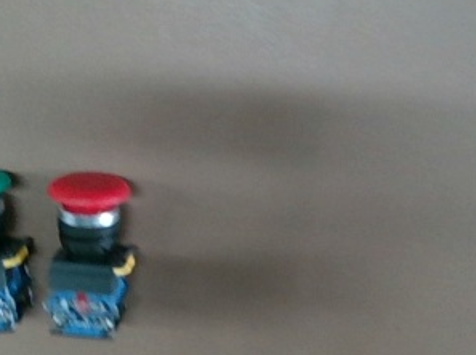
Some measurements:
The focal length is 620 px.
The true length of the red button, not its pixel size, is 37 mm.
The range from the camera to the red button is 289 mm.
